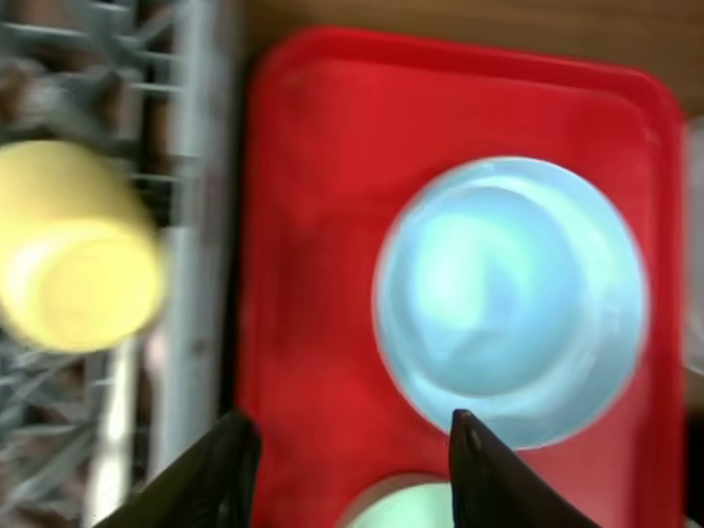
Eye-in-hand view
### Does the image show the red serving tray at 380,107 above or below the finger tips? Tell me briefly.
The red serving tray at 380,107 appears above the finger tips in the image.

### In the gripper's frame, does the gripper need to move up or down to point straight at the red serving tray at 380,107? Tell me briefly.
You'd move up.

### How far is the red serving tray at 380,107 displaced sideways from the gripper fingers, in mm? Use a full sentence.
The arm's lateral step to align the jaws with the red serving tray at 380,107 is 17 millimeters right.

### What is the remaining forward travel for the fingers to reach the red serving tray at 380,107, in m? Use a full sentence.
In the pointing direction, the distance still to close between the jaws and the red serving tray at 380,107 is 0.252 meters.

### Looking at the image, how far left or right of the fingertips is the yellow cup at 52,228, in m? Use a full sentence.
In the left-right direction, the yellow cup at 52,228 is displaced from the claw by 0.105 meters left.

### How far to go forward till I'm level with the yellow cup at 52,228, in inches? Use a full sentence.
Depth-wise, along the approach, the yellow cup at 52,228 lies in front of the fingers by 3.3 inches.

